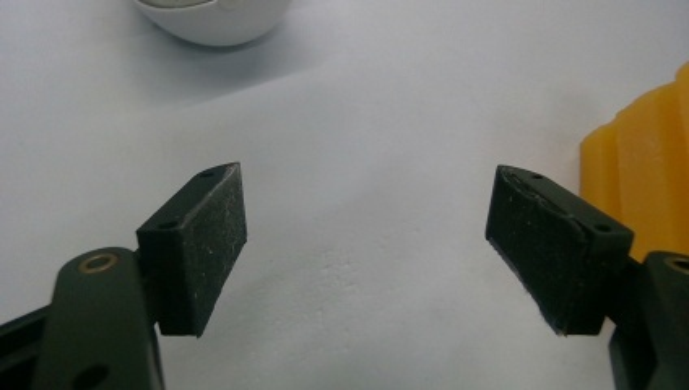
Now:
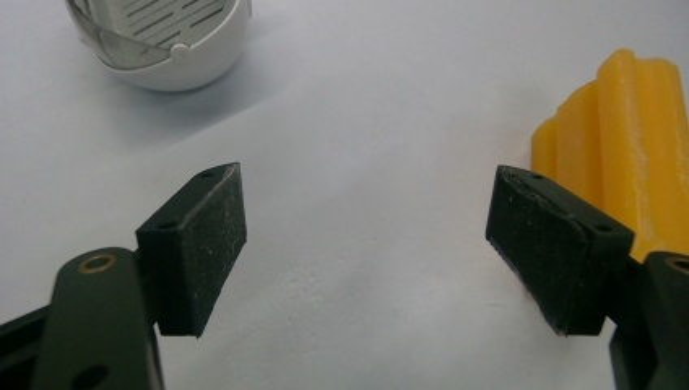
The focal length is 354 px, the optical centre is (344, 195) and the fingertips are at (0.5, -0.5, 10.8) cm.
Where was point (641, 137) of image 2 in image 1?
out of view
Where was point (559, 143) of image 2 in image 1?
[621, 148]
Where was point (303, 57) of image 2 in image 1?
[345, 33]
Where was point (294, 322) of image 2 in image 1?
[325, 313]
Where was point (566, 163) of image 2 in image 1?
[632, 168]
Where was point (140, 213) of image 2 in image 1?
[156, 183]
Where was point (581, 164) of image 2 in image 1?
[655, 169]
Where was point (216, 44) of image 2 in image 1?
out of view
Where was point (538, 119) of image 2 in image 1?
[589, 127]
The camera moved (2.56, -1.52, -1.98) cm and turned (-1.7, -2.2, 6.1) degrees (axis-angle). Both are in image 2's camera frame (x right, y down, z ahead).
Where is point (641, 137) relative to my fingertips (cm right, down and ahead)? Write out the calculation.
Same point in image 1: out of view, so can't triangulate
Depth by eye: about 14.0 cm
Right of the camera: about 11.9 cm
Down from the camera: about -2.3 cm
Offset = (right, down, depth) - fingertips = (11.9, -2.3, 14.0) - (0.5, -0.5, 10.8) = (11.4, -1.8, 3.2) cm
Between the fingers? no
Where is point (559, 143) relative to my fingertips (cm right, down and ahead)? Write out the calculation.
Same point in image 1: (621, 148)
Lens distortion: small
With the camera's turn undone = (621, 148) rotated by (1.7, 2.2, -6.1) degrees = (638, 105)
Shift in x = 638 - 559 = 79 px
Pixels from centre = 638 - 344 = 294 px
Depth = (focal length * move right - pixels from centre * move ahead) / shift = (354 * 2.56 - 294 * (-1.98)) / 79 = (906.24 - (-582.12)) / 79 = 1488.36 / 79 = 18.8 cm
Right of the camera = (x - centre x) * depth / focal length = (559 - 344) * 18.8 / 354 = 11.4 cm
Down from the camera = (y - centre y) * depth / focal length = (143 - 195) * 18.8 / 354 = -2.8 cm
Offset = (right, down, depth) - fingertips = (11.4, -2.8, 18.8) - (0.5, -0.5, 10.8) = (10.9, -2.3, 8.0) cm
Between the fingers? no
